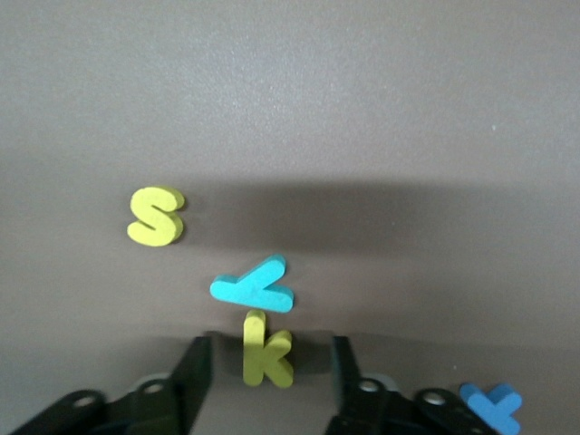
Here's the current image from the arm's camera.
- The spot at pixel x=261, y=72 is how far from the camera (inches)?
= 5.3
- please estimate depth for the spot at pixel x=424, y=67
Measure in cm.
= 13.3
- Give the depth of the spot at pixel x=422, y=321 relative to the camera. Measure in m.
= 0.153
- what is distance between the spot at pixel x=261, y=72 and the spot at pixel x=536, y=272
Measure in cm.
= 14.1
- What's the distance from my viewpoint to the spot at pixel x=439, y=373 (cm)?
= 15.8
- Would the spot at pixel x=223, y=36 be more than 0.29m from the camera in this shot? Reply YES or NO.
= NO
